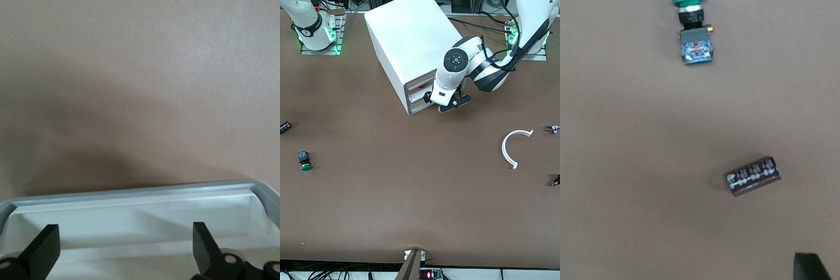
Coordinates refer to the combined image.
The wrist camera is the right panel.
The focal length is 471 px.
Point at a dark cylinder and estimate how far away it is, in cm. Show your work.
Pixel: (754, 176)
Endpoints: (727, 186), (776, 165)
Size in the image = sqrt((776 - 727)**2 + (186 - 165)**2) = 53 px
Physical size ~ 6.3 cm
Distance = focal length * physical size / size in the image = 471 * 6.3 / 53 = 56.0 cm
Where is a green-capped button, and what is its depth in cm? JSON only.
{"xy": [691, 33], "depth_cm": 53.9}
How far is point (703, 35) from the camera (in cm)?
53.9
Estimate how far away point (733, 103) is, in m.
0.573
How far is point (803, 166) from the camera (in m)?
0.583
